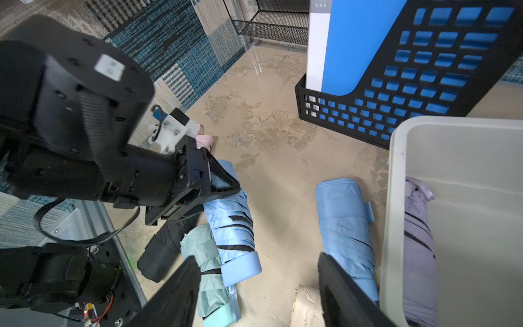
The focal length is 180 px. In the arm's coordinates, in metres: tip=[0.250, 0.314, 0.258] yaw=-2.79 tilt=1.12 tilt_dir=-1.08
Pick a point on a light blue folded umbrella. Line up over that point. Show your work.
Light blue folded umbrella: pixel (231, 229)
Going straight down, the gripper lands at: (298, 291)
Gap right in the picture: about -0.064 m
Gap up in the picture: about 0.053 m
Picture right, in the arm's axes = (cos(yaw), sin(yaw)) = (cos(-2.79), sin(-2.79)) = (-0.939, -0.344)
Picture up, in the arm's axes = (-sin(yaw), cos(yaw)) = (0.344, -0.939)
Move = gap right * picture right + gap up * picture up = -0.064 * (-0.939, -0.344) + 0.053 * (0.344, -0.939) = (0.078, -0.028) m
Target = tip + move = (0.250, 0.314) + (0.078, -0.028) = (0.328, 0.286) m
Distance to move = sqrt(0.078^2 + (-0.028)^2) = 0.083 m
Already lined up (within 0.02 m)? 0.083 >= 0.02, so no
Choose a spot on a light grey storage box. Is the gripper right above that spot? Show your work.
Light grey storage box: pixel (393, 198)
Going straight down, the gripper lands at: (298, 291)
Gap right in the picture: about 0.109 m
Gap up in the picture: about 0.064 m
Picture right, in the arm's axes = (cos(yaw), sin(yaw)) = (cos(-2.79), sin(-2.79)) = (-0.939, -0.344)
Picture up, in the arm's axes = (-sin(yaw), cos(yaw)) = (0.344, -0.939)
Move = gap right * picture right + gap up * picture up = 0.109 * (-0.939, -0.344) + 0.064 * (0.344, -0.939) = (-0.080, -0.098) m
Target = tip + move = (0.250, 0.314) + (-0.080, -0.098) = (0.170, 0.216) m
Distance to move = sqrt((-0.080)^2 + (-0.098)^2) = 0.127 m
Lined up (within 0.02 m)? 0.127 >= 0.02, so no
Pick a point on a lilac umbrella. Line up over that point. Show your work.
Lilac umbrella: pixel (419, 241)
Going straight down, the gripper lands at: (298, 291)
Gap right in the picture: about 0.152 m
Gap up in the picture: about 0.045 m
Picture right, in the arm's axes = (cos(yaw), sin(yaw)) = (cos(-2.79), sin(-2.79)) = (-0.939, -0.344)
Picture up, in the arm's axes = (-sin(yaw), cos(yaw)) = (0.344, -0.939)
Move = gap right * picture right + gap up * picture up = 0.152 * (-0.939, -0.344) + 0.045 * (0.344, -0.939) = (-0.127, -0.095) m
Target = tip + move = (0.250, 0.314) + (-0.127, -0.095) = (0.123, 0.219) m
Distance to move = sqrt((-0.127)^2 + (-0.095)^2) = 0.159 m
Already lined up (within 0.02 m)? 0.159 >= 0.02, so no
